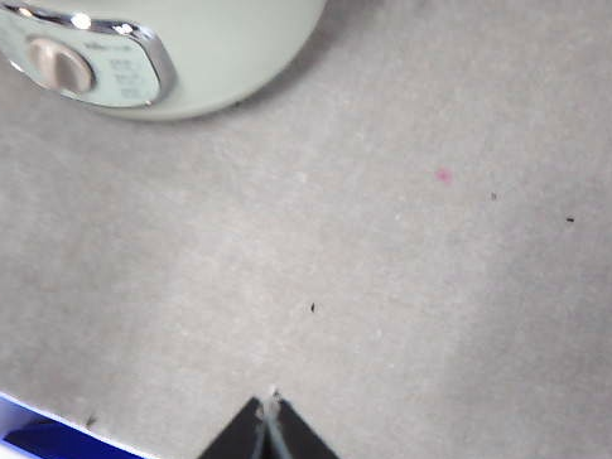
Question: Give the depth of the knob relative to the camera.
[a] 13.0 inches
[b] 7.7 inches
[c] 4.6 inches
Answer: a

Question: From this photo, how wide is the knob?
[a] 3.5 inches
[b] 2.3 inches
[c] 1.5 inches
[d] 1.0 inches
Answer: c

